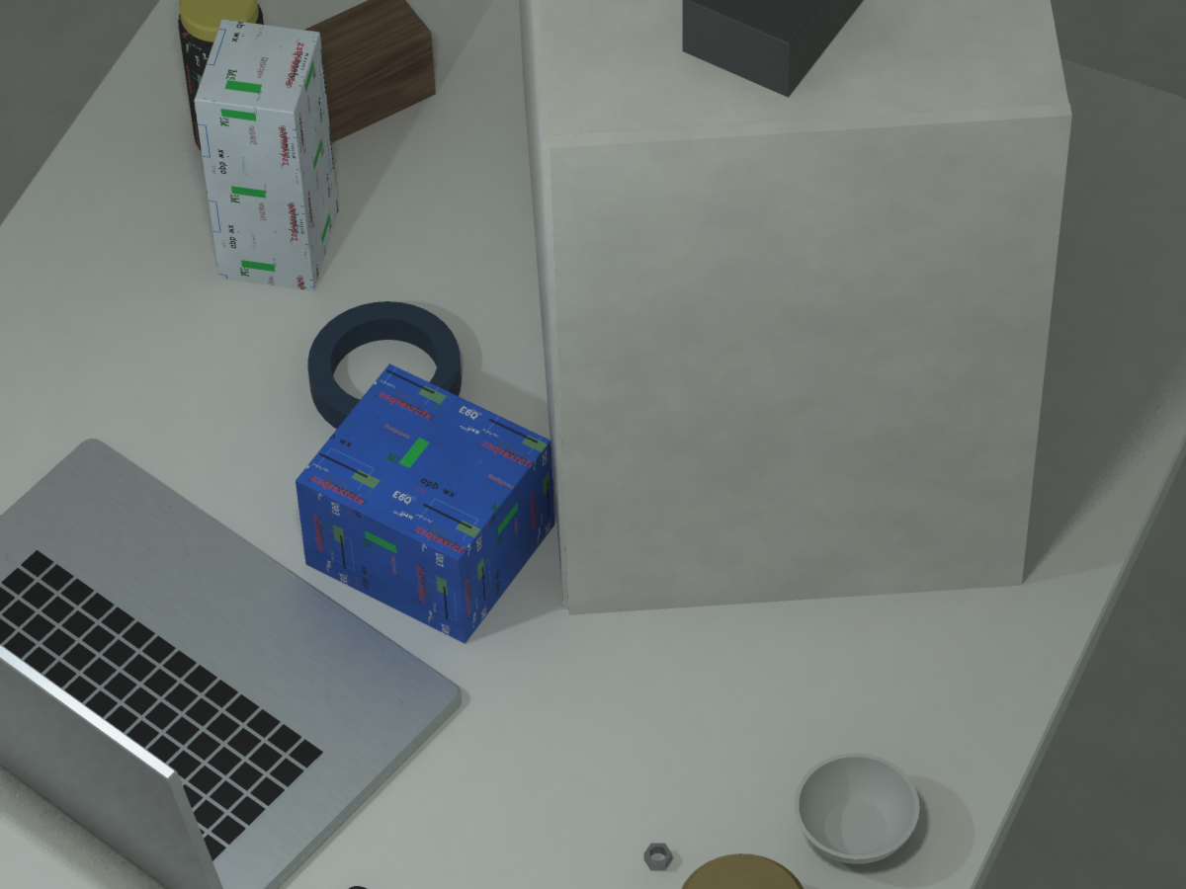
Q: I want to know how far the box at x=426, y=502 is from the camera. Report lengths in meters.
A: 2.81 metres.
Q: Next, the distance between the nut at x=657, y=849 and the box at x=426, y=502. Report lengths in meters.
A: 0.28 metres.
Q: Depth of pixel x=676, y=14 from the viewer in meters?
A: 2.55 metres.
Q: How far is the nut at x=657, y=849 from where the picture was taken in meters?
A: 2.76 metres.
Q: Could you work out the distance between pixel x=45, y=809 and pixel x=676, y=14 in meters?
A: 0.69 metres.
Q: Quick one: depth of pixel x=519, y=29 in meters?
A: 3.20 metres.
Q: Please estimate how far pixel x=977, y=45 lies from pixel x=906, y=512. Report lengths in meters.
A: 0.39 metres.
Q: Pixel x=519, y=29 to pixel x=241, y=149, how far in meters?
A: 0.34 metres.
